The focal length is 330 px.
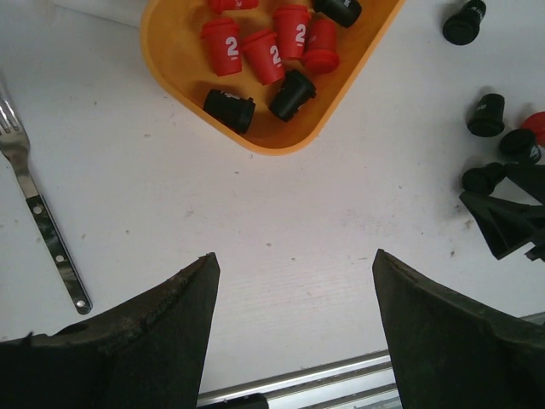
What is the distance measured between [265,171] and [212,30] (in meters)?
0.137

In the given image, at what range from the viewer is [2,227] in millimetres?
288

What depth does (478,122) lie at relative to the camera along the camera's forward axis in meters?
0.377

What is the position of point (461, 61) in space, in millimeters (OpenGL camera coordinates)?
(220, 168, -385)

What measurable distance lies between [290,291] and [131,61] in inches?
10.88

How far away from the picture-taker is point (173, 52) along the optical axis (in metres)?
0.304

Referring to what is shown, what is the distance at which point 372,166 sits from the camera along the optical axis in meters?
0.372

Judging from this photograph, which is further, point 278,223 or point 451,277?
point 451,277

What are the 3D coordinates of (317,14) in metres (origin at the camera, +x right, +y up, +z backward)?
(0.045, 0.193, -0.335)

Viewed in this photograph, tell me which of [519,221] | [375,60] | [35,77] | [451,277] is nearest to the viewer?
[35,77]

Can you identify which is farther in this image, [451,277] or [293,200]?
[451,277]

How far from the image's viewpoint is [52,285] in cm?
30.3

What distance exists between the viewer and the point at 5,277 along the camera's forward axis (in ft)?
0.963

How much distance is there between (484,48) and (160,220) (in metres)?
0.418

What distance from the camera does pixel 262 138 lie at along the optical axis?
33.0cm

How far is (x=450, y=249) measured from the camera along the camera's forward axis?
1.347ft

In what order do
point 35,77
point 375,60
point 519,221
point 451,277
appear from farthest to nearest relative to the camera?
point 451,277 → point 375,60 → point 519,221 → point 35,77

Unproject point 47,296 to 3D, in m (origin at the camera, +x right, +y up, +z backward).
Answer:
(-0.207, -0.083, -0.303)

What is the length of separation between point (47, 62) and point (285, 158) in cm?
22.9

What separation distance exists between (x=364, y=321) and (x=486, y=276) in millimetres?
179

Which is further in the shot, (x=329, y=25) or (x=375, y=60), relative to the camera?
(x=375, y=60)

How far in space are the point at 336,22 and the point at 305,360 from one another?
366mm

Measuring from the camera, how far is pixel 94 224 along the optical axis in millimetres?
308
